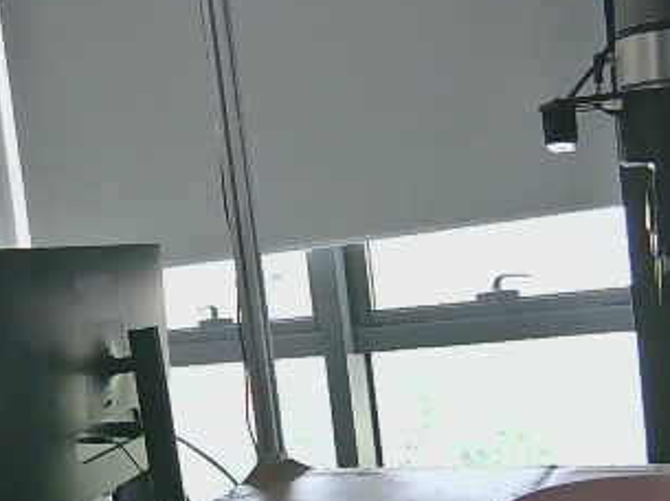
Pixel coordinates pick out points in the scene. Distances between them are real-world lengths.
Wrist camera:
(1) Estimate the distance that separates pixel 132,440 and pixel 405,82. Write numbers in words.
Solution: five feet
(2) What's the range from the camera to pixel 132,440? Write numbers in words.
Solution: four feet
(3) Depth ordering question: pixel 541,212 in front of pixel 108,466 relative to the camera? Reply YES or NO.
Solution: NO
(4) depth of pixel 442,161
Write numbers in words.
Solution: nine feet
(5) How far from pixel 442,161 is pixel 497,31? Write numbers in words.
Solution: one foot
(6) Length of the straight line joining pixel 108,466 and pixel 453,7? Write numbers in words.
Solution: five feet
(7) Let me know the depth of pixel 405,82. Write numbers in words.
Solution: nine feet
